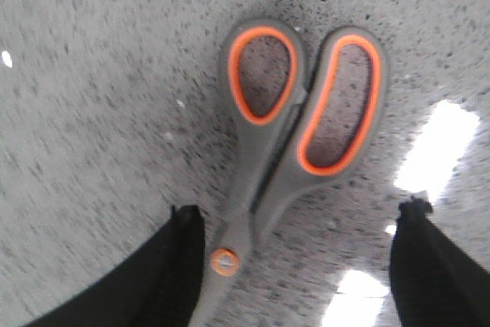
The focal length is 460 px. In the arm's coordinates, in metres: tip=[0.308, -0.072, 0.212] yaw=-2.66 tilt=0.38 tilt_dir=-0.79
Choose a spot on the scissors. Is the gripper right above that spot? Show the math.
Scissors: at (291, 124)
Spot straight below the gripper: (317, 185)
Gap right in the image ≈ -0.013 m
Gap up in the image ≈ 0.027 m
Image right, in the arm's axes = (cos(yaw), sin(yaw)) = (cos(-2.66), sin(-2.66)) = (-0.886, -0.463)
Image up, in the arm's axes = (-sin(yaw), cos(yaw)) = (0.463, -0.886)
Move = gap right × image right + gap up × image up = -0.013 × (-0.886, -0.463) + 0.027 × (0.463, -0.886) = (0.024, -0.018) m
New position = tip + move = (0.308, -0.072) + (0.024, -0.018) = (0.332, -0.090) m
Length of the move = √(0.024² + (-0.018)²) = 0.030 m
Lined up (within 0.02 m)? 0.030 ≥ 0.02, so no
